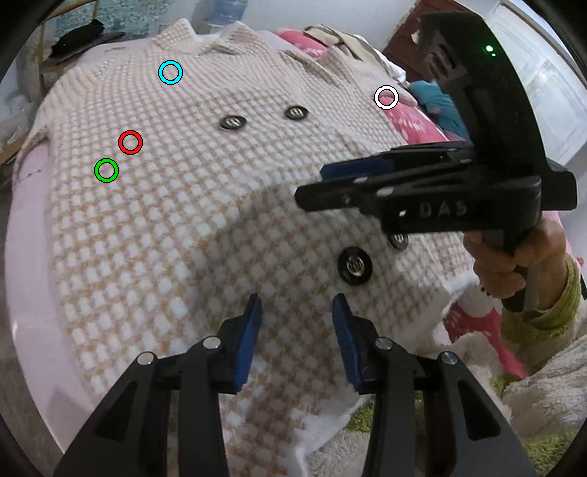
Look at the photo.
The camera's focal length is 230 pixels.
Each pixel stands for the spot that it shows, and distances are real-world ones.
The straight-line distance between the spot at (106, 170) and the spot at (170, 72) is 15.4 centimeters.
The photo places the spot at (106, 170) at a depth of 10.4 centimeters.
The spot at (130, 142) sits 11.8 centimeters from the camera.
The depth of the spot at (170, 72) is 16.5 centimeters.
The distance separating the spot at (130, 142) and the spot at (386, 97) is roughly 50.8 centimeters.
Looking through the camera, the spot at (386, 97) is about 40.1 centimeters away.
